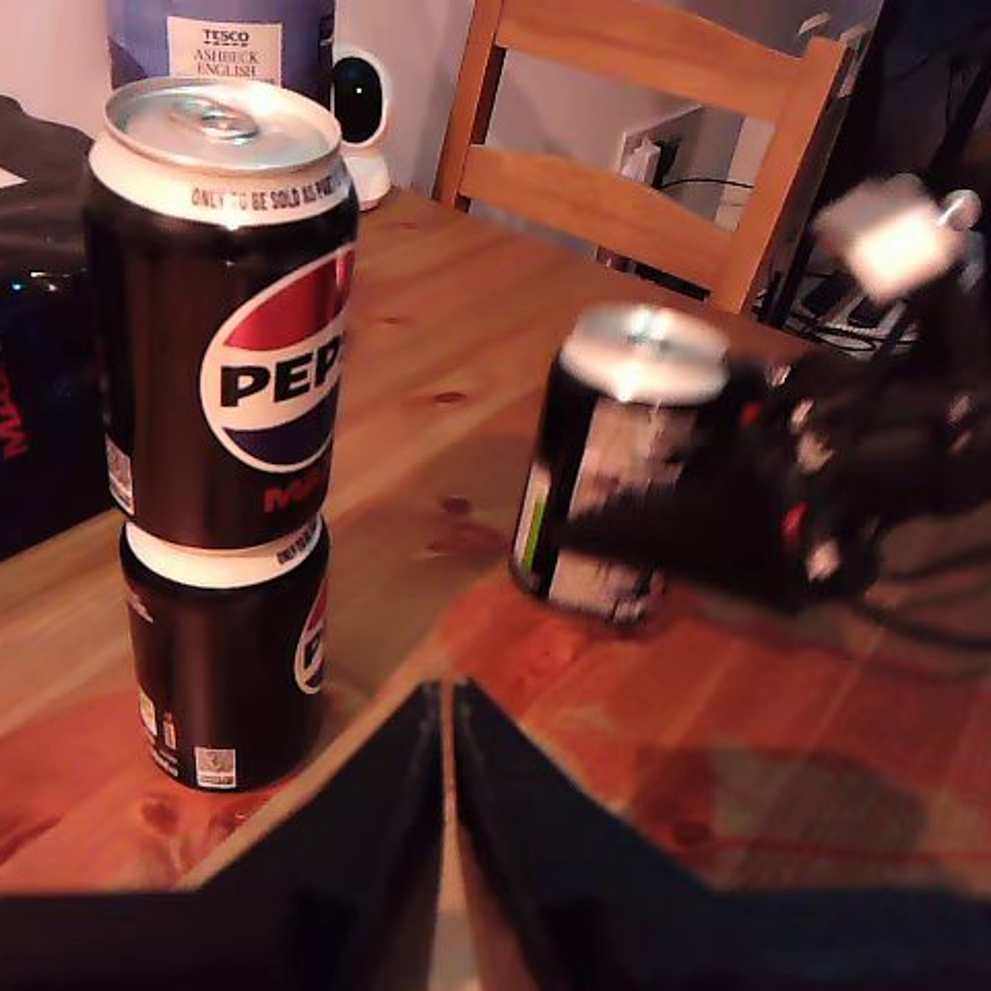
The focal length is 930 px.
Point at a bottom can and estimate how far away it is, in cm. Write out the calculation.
Position in the image: (228, 624)
Edge pixels: (134, 659), (322, 653)
Size in pixels = √((322 − 134)² + (659 − 653)²) = 188 px
Real size ≈ 6.1 cm
Distance from the camera = focal length × real size ÷ size in pixels = 930 × 6.1 ÷ 188 = 30.2 cm
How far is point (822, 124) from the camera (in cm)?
70.2
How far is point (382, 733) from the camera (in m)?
0.113
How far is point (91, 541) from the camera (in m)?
0.434
